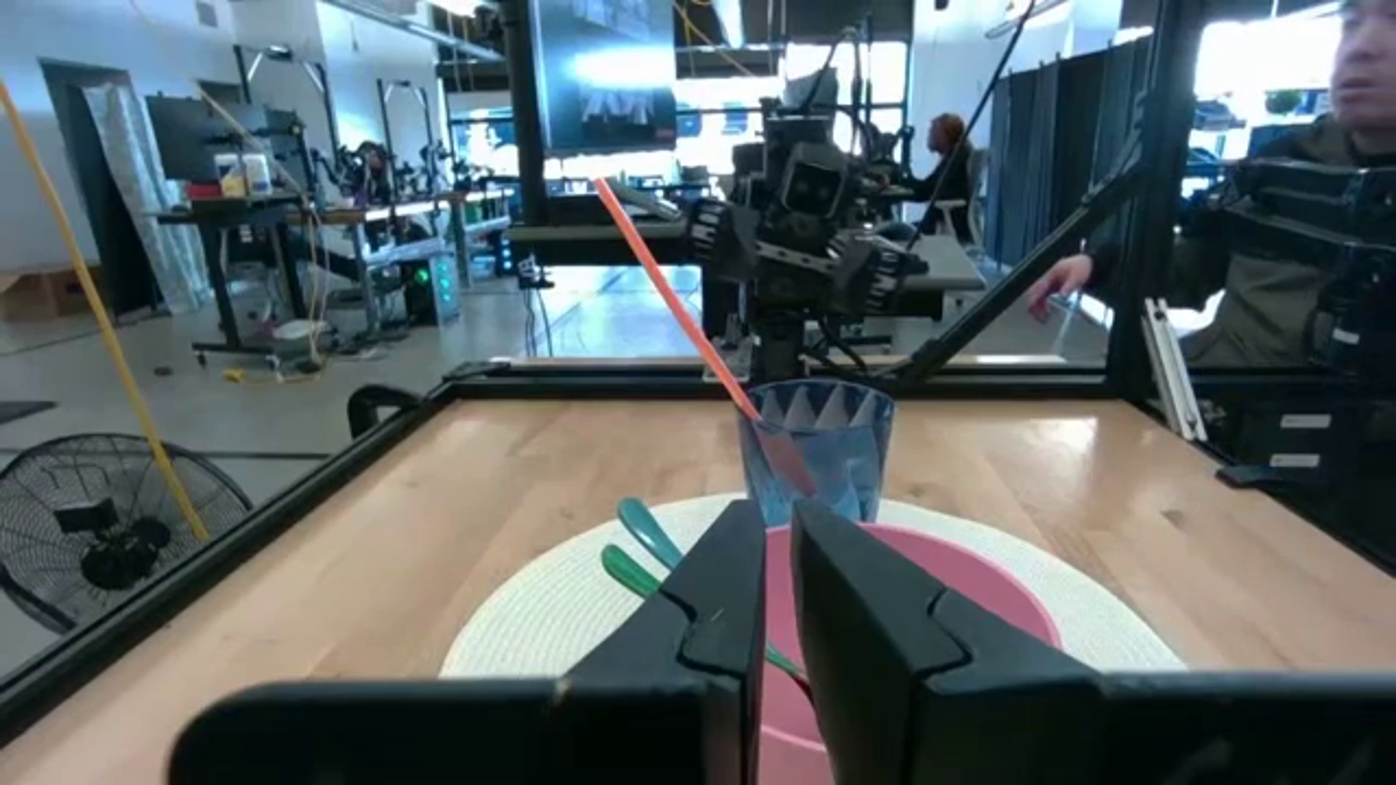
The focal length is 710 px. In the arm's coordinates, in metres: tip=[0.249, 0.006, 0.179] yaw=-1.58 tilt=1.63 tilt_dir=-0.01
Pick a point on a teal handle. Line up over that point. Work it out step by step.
Teal handle: pixel (622, 568)
Where the gripper would land: below the image
Offset right in the image ≈ -0.045 m
Offset up in the image ≈ 0.149 m
Image right, in the arm's axes = (cos(yaw), sin(yaw)) = (cos(-1.58), sin(-1.58)) = (-0.009, -1.000)
Image up, in the arm's axes = (-sin(yaw), cos(yaw)) = (1.000, -0.009)
Move = offset right × image right + offset up × image up = -0.045 × (-0.009, -1.000) + 0.149 × (1.000, -0.009) = (0.149, 0.044) m
Target = tip + move = (0.249, 0.006) + (0.149, 0.044) = (0.398, 0.050) m
Distance to move = √(0.149² + 0.044²) = 0.155 m
Lined up before the move (within 0.02 m)? 0.155 ≥ 0.02, so no
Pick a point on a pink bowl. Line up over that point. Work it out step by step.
Pink bowl: pixel (792, 744)
Where the gripper would land: below the image
Offset right in the image ≈ 0.013 m
Offset up in the image ≈ 0.075 m
Image right, in the arm's axes = (cos(yaw), sin(yaw)) = (cos(-1.58), sin(-1.58)) = (-0.009, -1.000)
Image up, in the arm's axes = (-sin(yaw), cos(yaw)) = (1.000, -0.009)
Move = offset right × image right + offset up × image up = 0.013 × (-0.009, -1.000) + 0.075 × (1.000, -0.009) = (0.075, -0.014) m
Target = tip + move = (0.249, 0.006) + (0.075, -0.014) = (0.324, -0.008) m
Distance to move = √(0.075² + (-0.014)²) = 0.076 m
Lined up before the move (within 0.02 m)? 0.076 ≥ 0.02, so no
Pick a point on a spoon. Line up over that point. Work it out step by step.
Spoon: pixel (638, 520)
Where the gripper would land: below the image
Offset right in the image ≈ -0.042 m
Offset up in the image ≈ 0.180 m
Image right, in the arm's axes = (cos(yaw), sin(yaw)) = (cos(-1.58), sin(-1.58)) = (-0.009, -1.000)
Image up, in the arm's axes = (-sin(yaw), cos(yaw)) = (1.000, -0.009)
Move = offset right × image right + offset up × image up = -0.042 × (-0.009, -1.000) + 0.180 × (1.000, -0.009) = (0.180, 0.040) m
Target = tip + move = (0.249, 0.006) + (0.180, 0.040) = (0.429, 0.046) m
Distance to move = √(0.180² + 0.040²) = 0.184 m
Lined up before the move (within 0.02 m)? 0.184 ≥ 0.02, so no
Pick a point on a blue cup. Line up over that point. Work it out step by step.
Blue cup: pixel (832, 439)
Where the gripper would land: below the image
Offset right in the image ≈ 0.052 m
Offset up in the image ≈ 0.242 m
Image right, in the arm's axes = (cos(yaw), sin(yaw)) = (cos(-1.58), sin(-1.58)) = (-0.009, -1.000)
Image up, in the arm's axes = (-sin(yaw), cos(yaw)) = (1.000, -0.009)
Move = offset right × image right + offset up × image up = 0.052 × (-0.009, -1.000) + 0.242 × (1.000, -0.009) = (0.242, -0.054) m
Target = tip + move = (0.249, 0.006) + (0.242, -0.054) = (0.491, -0.048) m
Distance to move = √(0.242² + (-0.054)²) = 0.248 m
Lined up before the move (within 0.02 m)? 0.248 ≥ 0.02, so no
